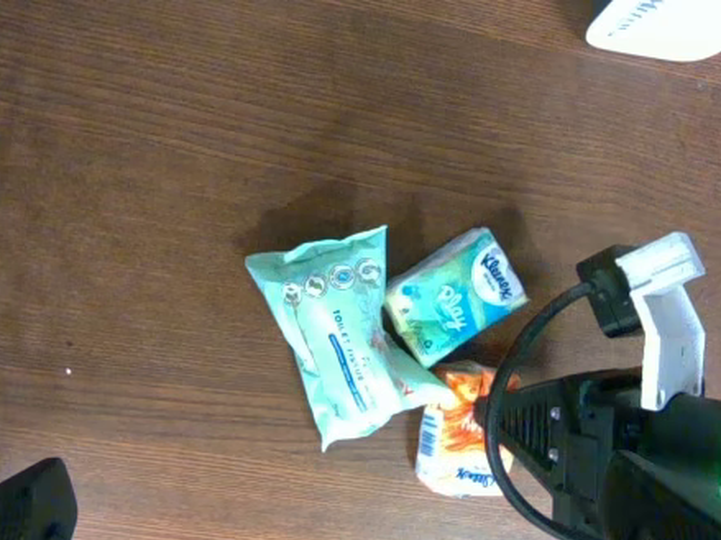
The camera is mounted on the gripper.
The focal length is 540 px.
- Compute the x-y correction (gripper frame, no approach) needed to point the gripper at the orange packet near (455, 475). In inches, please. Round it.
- right: 3 inches, then down: 6 inches
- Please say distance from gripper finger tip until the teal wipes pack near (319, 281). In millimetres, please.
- 203 millimetres
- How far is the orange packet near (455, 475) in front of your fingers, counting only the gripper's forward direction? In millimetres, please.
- 167 millimetres
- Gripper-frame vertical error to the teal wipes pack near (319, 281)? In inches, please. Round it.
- down: 2 inches
